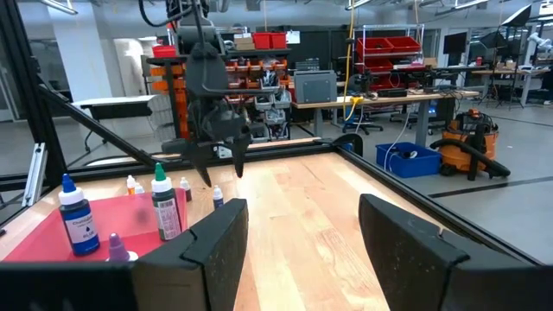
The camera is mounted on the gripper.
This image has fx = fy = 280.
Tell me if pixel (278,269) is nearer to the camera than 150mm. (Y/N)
N
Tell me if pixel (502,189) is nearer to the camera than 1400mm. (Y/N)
N
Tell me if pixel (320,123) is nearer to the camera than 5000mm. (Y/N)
Y
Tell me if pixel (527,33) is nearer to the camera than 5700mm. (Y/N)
Y
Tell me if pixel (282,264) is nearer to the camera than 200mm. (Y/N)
N
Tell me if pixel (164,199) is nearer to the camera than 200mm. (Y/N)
N
